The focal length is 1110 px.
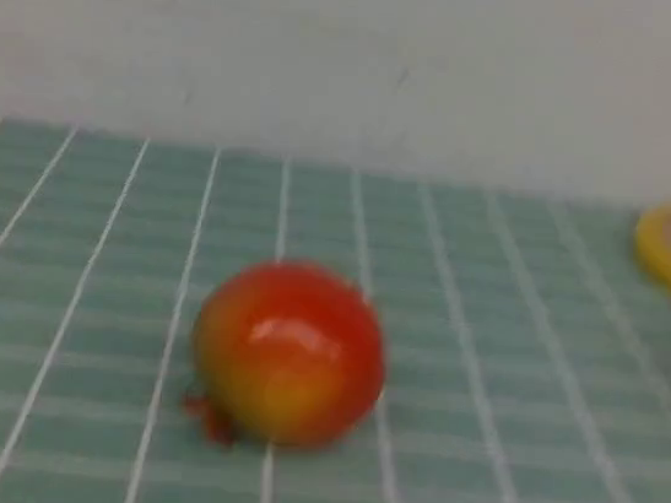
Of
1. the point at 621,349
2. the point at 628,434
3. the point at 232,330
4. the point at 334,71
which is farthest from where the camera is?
the point at 334,71

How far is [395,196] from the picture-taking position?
29.10 inches

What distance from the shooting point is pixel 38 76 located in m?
0.706

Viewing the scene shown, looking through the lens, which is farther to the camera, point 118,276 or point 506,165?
point 506,165

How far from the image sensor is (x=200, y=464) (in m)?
0.432

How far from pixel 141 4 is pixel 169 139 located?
0.093 metres

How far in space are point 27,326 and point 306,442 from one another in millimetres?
151

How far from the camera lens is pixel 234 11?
27.11 inches

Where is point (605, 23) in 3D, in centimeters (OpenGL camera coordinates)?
(17.3, 14.6, -69.8)

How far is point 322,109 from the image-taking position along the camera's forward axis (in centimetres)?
72.2

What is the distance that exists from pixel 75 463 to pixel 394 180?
15.23 inches

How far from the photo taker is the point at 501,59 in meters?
0.708

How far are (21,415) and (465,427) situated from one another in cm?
18.6

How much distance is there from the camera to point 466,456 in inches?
18.33

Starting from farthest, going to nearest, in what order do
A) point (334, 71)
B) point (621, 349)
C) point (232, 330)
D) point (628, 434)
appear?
point (334, 71)
point (621, 349)
point (628, 434)
point (232, 330)

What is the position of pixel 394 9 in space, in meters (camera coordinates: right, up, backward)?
(0.037, 0.152, -0.690)

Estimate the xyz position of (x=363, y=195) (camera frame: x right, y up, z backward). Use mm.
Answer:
(19, 37, -729)

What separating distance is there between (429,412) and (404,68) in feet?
0.941

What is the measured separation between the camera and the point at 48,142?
28.14 inches

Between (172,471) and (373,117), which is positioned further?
(373,117)

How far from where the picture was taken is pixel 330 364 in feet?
1.355

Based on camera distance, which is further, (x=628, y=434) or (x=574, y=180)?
(x=574, y=180)

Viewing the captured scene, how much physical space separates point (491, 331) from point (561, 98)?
214 millimetres
